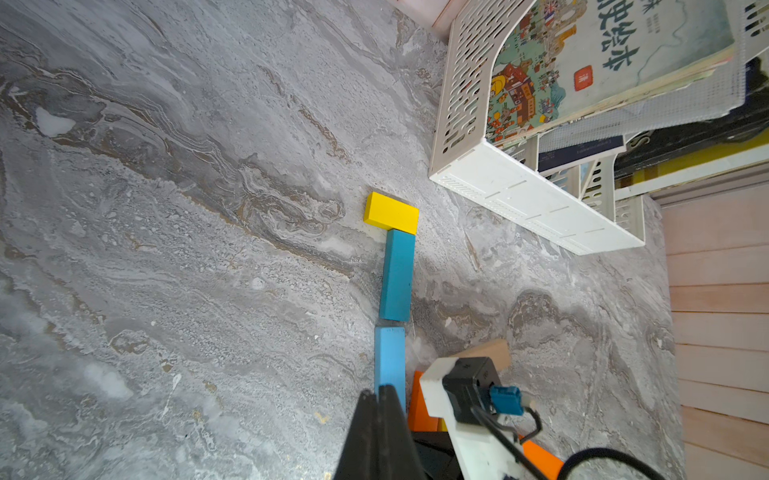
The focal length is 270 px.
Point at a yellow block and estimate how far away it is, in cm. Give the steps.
Position in the image: (391, 212)
Endpoints: (387, 230), (396, 200)
Apparent size = sqrt((396 - 387)^2 + (230 - 200)^2) = 31 px
Real size: about 3.3 cm
Distance = focal length * real size / apparent size = 270 * 3.3 / 31 = 28.7 cm
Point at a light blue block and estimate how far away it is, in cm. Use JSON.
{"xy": [389, 357], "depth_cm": 26.7}
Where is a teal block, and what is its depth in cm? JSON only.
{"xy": [398, 277], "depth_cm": 28.4}
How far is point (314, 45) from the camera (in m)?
0.302
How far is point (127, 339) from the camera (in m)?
0.196
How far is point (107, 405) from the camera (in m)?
0.185
